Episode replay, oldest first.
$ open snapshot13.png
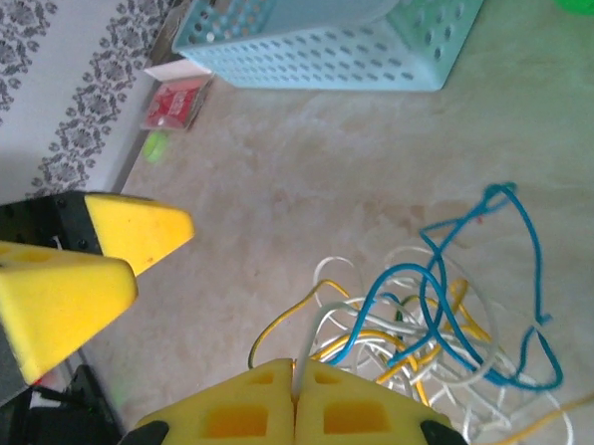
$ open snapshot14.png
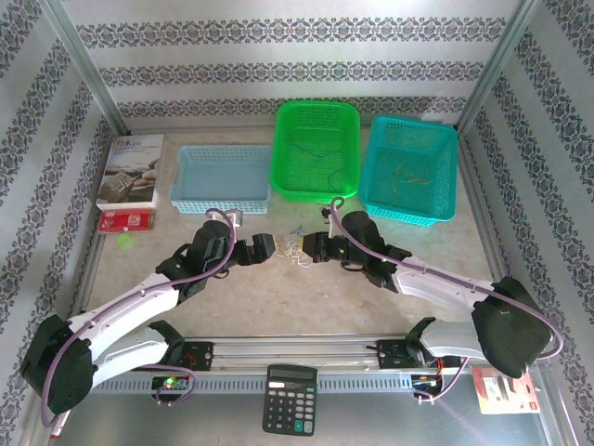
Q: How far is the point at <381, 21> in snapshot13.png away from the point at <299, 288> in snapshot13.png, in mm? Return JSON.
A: {"estimate_mm": 178}
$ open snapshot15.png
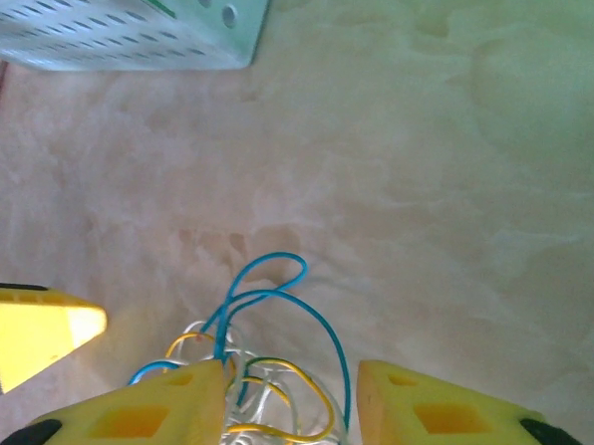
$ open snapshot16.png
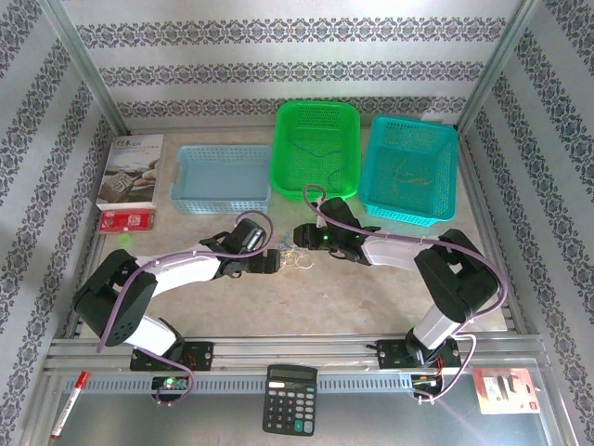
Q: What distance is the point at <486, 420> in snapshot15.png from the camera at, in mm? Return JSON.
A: {"estimate_mm": 64}
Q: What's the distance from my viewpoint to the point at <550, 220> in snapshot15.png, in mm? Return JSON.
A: {"estimate_mm": 114}
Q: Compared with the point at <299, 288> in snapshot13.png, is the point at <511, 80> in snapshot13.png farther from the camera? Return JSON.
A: {"estimate": false}
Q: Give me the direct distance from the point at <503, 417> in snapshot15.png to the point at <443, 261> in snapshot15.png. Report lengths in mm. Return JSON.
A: {"estimate_mm": 68}
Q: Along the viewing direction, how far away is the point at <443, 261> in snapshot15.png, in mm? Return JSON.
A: {"estimate_mm": 128}
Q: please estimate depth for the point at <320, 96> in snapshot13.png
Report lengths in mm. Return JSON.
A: {"estimate_mm": 349}
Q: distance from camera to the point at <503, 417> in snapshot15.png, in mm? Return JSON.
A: {"estimate_mm": 64}
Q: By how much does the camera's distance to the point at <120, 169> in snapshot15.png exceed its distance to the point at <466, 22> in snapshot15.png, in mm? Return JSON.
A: {"estimate_mm": 106}
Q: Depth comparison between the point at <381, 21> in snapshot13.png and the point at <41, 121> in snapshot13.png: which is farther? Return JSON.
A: {"estimate": "point at <41, 121> in snapshot13.png"}
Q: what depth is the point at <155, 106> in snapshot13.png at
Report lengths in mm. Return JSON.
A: {"estimate_mm": 606}
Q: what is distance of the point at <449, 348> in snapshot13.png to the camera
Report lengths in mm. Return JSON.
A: {"estimate_mm": 179}
